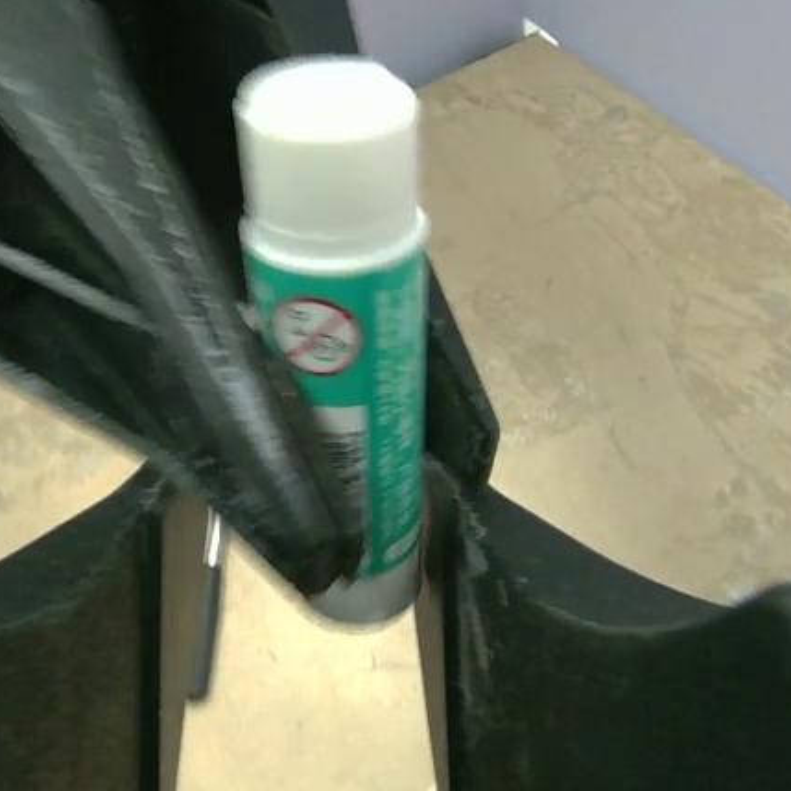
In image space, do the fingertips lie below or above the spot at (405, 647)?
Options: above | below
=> above
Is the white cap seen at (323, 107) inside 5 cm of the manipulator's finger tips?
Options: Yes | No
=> No
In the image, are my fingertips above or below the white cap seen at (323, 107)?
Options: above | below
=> below
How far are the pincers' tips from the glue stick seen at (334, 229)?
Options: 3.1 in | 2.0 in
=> 3.1 in
